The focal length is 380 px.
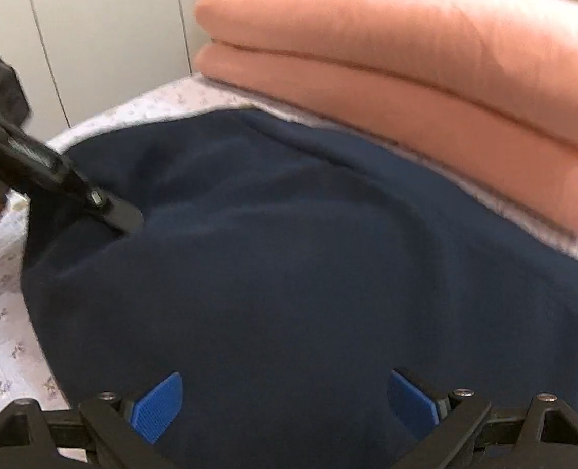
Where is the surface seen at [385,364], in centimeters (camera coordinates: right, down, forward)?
(5.1, 6.7, 18.4)

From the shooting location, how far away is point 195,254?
22.7 centimetres

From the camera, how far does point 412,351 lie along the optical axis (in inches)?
7.42

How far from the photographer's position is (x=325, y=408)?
17.0 centimetres

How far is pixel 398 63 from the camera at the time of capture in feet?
1.185

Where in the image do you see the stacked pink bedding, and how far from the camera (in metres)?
(437, 77), 0.343 metres

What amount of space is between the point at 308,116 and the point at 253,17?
15.7 centimetres

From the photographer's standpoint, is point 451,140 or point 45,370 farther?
point 451,140

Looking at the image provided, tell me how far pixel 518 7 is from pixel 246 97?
0.356 m

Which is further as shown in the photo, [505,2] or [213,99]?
[213,99]

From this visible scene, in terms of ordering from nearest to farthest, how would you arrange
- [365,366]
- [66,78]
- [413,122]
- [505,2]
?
1. [365,366]
2. [505,2]
3. [413,122]
4. [66,78]

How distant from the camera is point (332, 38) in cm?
38.6

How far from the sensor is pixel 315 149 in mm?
315

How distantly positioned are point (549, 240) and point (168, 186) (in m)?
0.333

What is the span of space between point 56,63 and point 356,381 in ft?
3.795

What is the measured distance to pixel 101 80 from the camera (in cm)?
101.9

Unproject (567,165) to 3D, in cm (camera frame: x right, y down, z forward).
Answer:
(26.7, -7.5, 28.9)

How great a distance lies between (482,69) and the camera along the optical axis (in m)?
0.302
